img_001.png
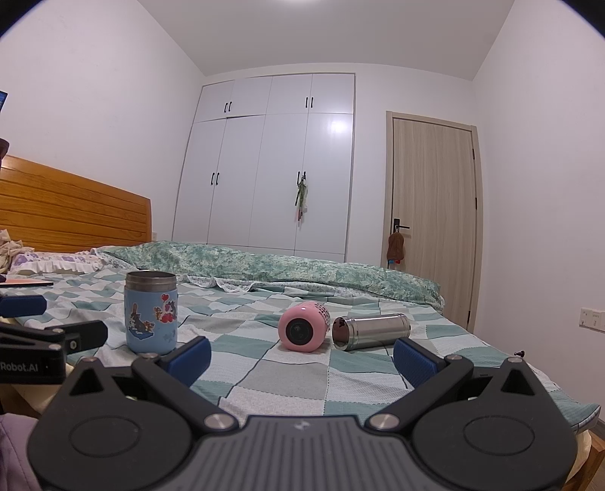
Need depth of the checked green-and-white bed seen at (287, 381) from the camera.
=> 0.32 metres
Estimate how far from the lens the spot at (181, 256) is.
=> 1.39 metres
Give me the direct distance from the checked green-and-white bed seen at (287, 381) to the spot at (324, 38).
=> 2.92 metres
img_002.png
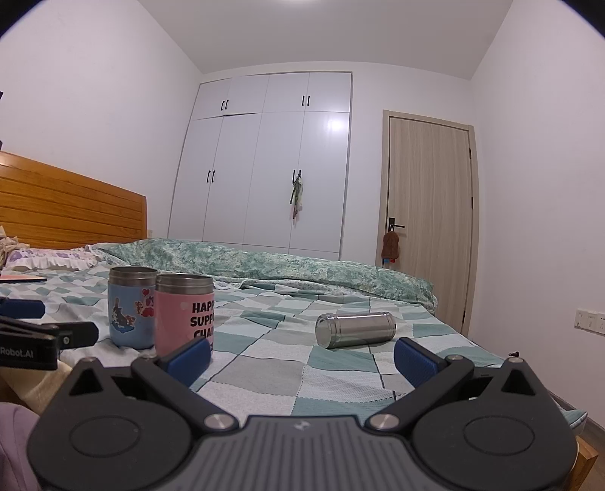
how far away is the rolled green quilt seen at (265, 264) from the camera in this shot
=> 1.25 metres
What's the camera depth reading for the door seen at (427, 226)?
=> 2.23 metres
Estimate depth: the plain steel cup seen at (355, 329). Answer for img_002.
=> 0.49 metres
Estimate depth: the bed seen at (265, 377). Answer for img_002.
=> 0.32 metres
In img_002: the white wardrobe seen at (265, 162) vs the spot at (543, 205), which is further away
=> the white wardrobe seen at (265, 162)
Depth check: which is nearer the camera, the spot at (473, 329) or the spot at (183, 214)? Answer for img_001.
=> the spot at (473, 329)
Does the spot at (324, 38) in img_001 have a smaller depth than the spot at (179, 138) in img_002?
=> yes
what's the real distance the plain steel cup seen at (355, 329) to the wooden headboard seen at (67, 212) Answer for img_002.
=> 1.87 metres
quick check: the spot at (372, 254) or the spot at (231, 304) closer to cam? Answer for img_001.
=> the spot at (231, 304)
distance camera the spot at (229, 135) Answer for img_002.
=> 2.52 metres
